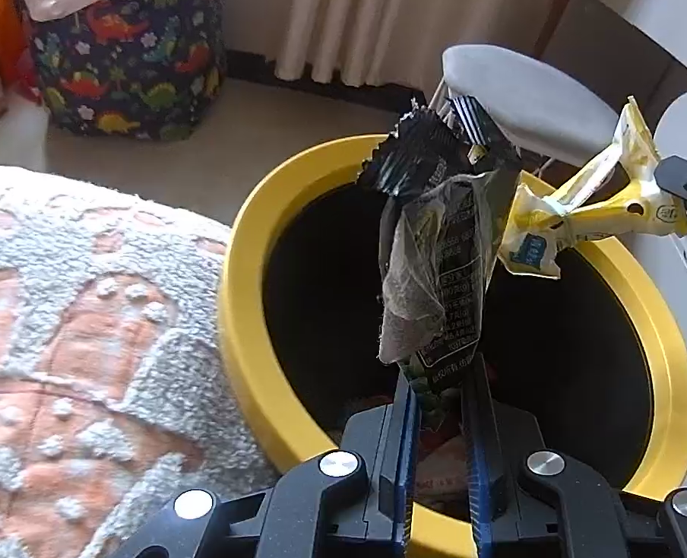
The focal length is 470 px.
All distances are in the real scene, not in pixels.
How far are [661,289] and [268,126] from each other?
3.263ft

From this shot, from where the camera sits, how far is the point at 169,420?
7.33 inches

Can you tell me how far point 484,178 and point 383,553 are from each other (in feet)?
0.22

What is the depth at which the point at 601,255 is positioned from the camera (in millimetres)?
280

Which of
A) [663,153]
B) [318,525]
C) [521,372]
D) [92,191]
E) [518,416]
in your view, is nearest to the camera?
[318,525]

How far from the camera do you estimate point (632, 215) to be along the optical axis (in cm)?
18.9

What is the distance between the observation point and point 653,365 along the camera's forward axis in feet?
0.76

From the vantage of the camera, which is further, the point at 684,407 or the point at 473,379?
the point at 684,407

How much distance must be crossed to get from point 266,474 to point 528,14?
1194 millimetres

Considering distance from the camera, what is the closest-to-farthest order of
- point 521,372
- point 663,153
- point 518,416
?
point 518,416 → point 521,372 → point 663,153

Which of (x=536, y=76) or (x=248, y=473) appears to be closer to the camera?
(x=248, y=473)

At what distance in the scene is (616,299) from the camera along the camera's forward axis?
270 mm

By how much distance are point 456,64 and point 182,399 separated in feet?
2.14

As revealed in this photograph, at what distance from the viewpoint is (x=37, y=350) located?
0.596 feet

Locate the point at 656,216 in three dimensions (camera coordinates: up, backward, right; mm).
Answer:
(29, -180, 143)

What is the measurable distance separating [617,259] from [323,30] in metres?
1.01

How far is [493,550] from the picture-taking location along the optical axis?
0.06m

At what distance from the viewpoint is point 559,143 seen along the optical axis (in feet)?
1.89

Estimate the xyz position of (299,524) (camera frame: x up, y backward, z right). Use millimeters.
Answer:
(-38, -66, -8)

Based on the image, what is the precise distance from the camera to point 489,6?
0.95 metres

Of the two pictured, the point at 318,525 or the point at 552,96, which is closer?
the point at 318,525

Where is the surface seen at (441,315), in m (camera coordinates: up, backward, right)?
(-0.007, -0.093, 0.020)

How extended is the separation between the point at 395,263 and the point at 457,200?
0.055 ft
